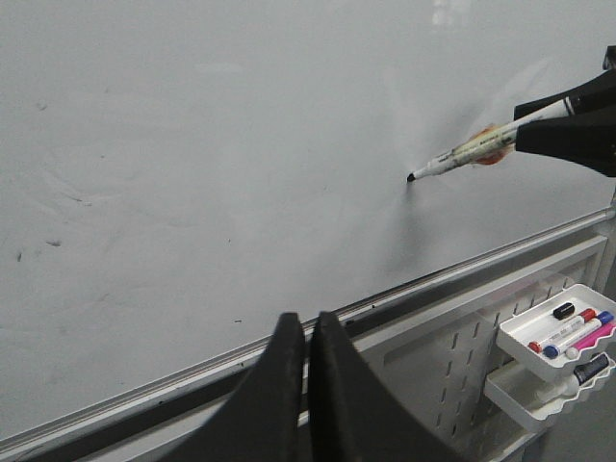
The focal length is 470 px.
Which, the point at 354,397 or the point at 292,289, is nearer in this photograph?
the point at 354,397

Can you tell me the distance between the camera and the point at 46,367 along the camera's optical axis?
279 mm

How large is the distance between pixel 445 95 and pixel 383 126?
0.221ft

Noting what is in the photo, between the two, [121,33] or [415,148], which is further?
[415,148]

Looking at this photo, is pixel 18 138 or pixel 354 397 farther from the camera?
pixel 18 138

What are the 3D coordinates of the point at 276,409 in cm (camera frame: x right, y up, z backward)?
(-0.5, -3.0, -7.2)

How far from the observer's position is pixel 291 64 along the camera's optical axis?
299 mm

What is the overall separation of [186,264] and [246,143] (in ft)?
0.285

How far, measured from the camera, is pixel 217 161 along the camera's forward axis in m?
0.294

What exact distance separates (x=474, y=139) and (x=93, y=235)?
28.5 cm

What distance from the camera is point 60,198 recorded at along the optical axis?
0.824 ft

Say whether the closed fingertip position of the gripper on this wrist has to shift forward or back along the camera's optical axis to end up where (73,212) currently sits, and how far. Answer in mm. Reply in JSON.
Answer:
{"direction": "forward", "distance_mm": 141}

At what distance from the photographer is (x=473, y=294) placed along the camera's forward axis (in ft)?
1.765

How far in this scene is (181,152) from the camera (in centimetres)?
27.9

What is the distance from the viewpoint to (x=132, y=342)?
30.6 centimetres

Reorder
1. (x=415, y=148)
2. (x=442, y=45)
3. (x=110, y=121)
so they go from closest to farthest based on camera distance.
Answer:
(x=110, y=121) → (x=442, y=45) → (x=415, y=148)

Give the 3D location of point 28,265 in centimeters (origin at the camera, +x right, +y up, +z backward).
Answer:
(-14.9, -2.8, -25.4)

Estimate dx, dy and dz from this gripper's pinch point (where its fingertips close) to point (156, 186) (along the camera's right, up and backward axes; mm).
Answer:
(-88, 48, -161)

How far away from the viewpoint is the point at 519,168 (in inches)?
19.41

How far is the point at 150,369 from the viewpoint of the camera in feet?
1.056

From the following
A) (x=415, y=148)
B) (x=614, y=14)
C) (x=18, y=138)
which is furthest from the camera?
(x=614, y=14)

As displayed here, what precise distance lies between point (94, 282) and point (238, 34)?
0.166m

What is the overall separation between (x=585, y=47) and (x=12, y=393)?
0.562 meters

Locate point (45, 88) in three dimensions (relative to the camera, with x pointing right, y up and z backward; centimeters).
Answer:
(-12.6, 5.9, -23.0)

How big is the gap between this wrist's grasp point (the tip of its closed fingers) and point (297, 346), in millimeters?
24

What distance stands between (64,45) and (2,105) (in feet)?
0.131

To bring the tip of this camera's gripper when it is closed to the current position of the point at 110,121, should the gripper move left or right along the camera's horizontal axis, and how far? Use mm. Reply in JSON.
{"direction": "left", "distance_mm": 104}
